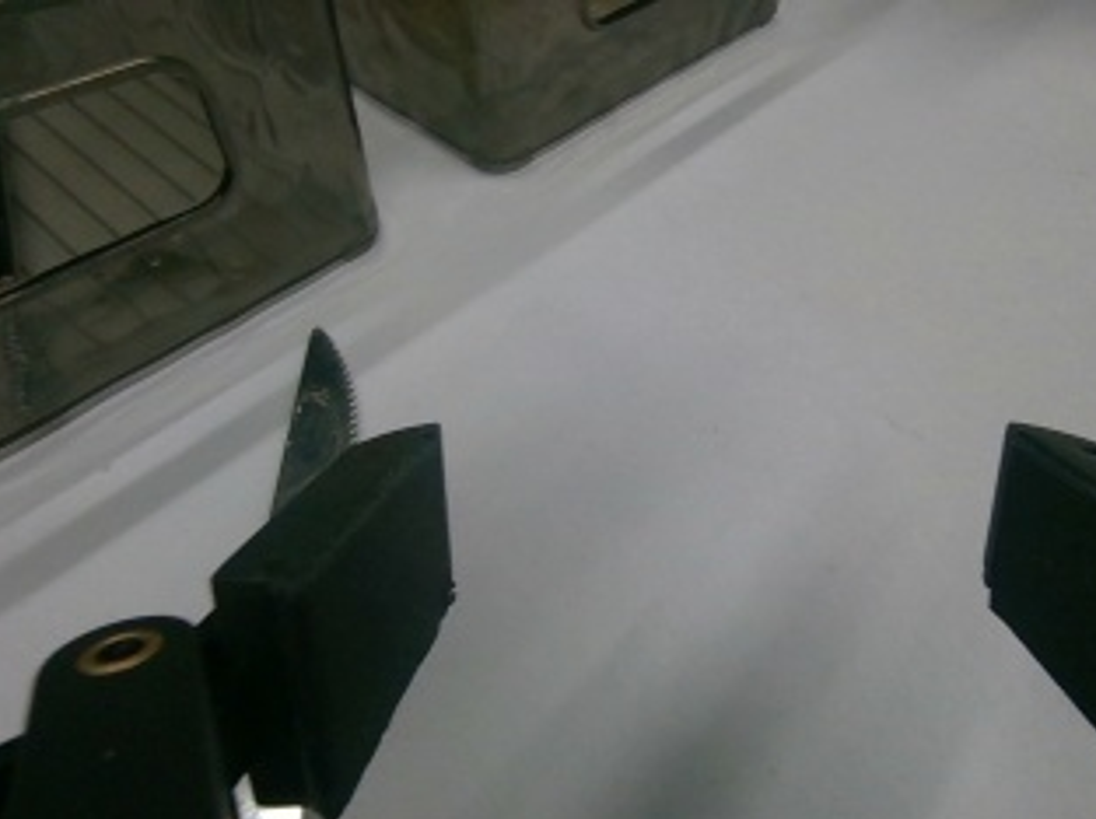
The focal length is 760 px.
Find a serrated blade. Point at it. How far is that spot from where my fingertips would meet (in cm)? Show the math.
Where the fingertips would meet: pixel (716, 470), depth ≈ 11.4 cm
Serrated blade: pixel (323, 407), depth ≈ 16.4 cm
Forward = object depth − fingertip depth = 16.4 − 11.4 = 5.0 cm
Right of the fingertips ≈ -8.1 cm
Down from the fingertips ≈ -1.0 cm
Straight-line distance = √(forward² + right² + down²) = √(5.0² + (-8.1)² + (-1.0)²) = 9.6 cm
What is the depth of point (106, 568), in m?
0.140
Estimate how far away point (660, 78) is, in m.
0.252
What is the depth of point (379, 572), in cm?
7.6
